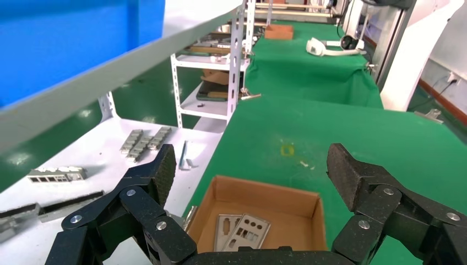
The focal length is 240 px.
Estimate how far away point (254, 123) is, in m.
0.655
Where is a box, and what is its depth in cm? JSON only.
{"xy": [289, 207], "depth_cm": 40.1}
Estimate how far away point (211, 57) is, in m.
1.531
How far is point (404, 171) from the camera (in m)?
0.511
